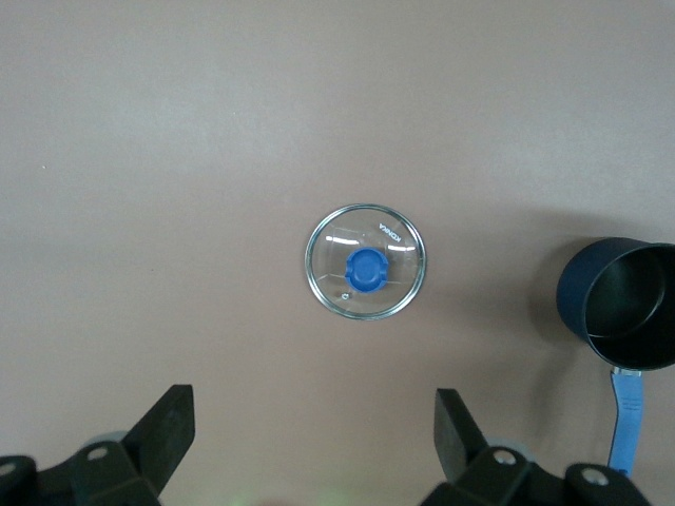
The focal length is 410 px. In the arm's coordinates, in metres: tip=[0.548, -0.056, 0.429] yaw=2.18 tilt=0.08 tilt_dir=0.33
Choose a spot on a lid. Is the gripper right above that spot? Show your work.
Lid: at (366, 260)
Where the gripper would land: (340, 251)
Gap right in the image ≈ 0.035 m
Gap up in the image ≈ -0.004 m
Image right, in the arm's axes = (cos(yaw), sin(yaw)) = (cos(2.18), sin(2.18)) = (-0.572, 0.820)
Image up, in the arm's axes = (-sin(yaw), cos(yaw)) = (-0.820, -0.572)
Move = gap right × image right + gap up × image up = 0.035 × (-0.572, 0.820) + (-0.004) × (-0.820, -0.572) = (-0.017, 0.031) m
Goal = tip + move = (0.548, -0.056) + (-0.017, 0.031) = (0.531, -0.025) m
Distance to move = √((-0.017)² + 0.031²) = 0.035 m
Lined up (within 0.02 m)? 0.035 ≥ 0.02, so no
